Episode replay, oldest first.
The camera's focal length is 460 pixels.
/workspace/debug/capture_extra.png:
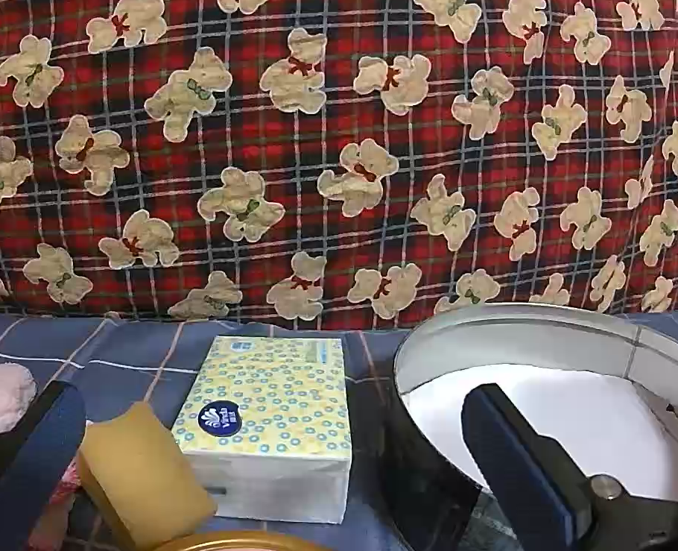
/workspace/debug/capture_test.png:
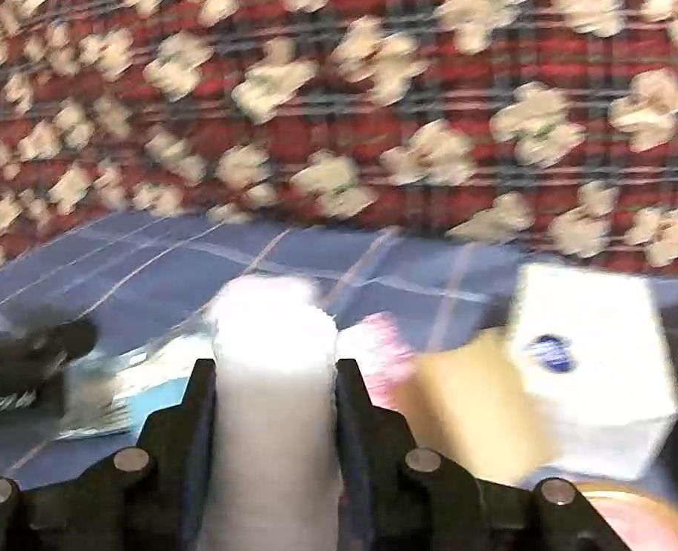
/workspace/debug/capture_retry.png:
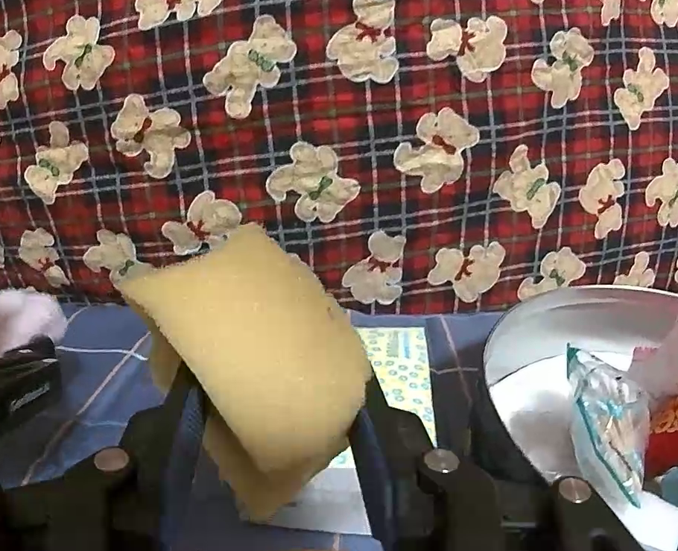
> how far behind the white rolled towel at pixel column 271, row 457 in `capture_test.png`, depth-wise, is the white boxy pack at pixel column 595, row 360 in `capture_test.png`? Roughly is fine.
Roughly 103mm
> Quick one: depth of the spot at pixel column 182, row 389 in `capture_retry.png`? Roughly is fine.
Roughly 97mm
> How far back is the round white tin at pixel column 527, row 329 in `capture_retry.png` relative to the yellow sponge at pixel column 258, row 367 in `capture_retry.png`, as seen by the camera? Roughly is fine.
Roughly 214mm
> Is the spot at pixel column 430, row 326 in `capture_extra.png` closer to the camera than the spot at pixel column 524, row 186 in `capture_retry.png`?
Yes
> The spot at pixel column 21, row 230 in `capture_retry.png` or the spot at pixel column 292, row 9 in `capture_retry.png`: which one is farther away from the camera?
The spot at pixel column 21, row 230 in `capture_retry.png`
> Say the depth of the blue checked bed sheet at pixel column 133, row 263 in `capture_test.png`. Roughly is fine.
Roughly 413mm
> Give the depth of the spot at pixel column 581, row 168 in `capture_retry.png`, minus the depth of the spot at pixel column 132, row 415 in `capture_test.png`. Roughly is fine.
195mm
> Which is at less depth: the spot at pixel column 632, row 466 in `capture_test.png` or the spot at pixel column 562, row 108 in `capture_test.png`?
The spot at pixel column 632, row 466 in `capture_test.png`
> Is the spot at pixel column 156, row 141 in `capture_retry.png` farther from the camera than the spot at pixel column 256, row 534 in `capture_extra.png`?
Yes
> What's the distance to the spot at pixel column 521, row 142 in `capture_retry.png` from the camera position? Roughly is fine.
Roughly 379mm
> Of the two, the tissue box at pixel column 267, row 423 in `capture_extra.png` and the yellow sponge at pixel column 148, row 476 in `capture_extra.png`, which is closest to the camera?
The yellow sponge
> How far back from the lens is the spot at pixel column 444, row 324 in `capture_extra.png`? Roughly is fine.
Roughly 349mm
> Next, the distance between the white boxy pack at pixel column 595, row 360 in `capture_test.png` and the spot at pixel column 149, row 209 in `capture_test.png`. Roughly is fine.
Roughly 539mm
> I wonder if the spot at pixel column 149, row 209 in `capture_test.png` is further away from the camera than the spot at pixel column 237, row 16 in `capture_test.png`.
Yes
